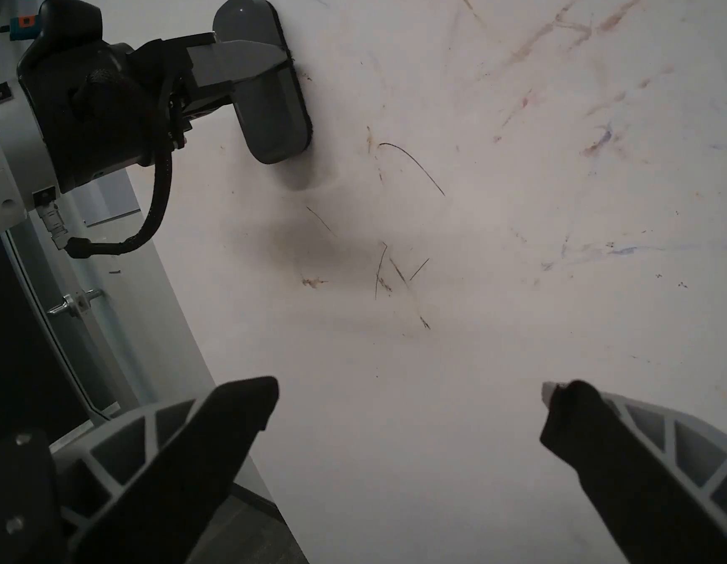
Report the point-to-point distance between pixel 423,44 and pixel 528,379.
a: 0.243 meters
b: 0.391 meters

a

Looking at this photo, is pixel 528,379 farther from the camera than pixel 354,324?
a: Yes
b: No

b

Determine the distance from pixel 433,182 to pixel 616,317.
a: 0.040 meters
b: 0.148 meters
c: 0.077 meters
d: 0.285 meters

b

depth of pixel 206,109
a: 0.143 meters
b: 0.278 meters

b

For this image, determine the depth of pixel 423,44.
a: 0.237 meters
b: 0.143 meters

a

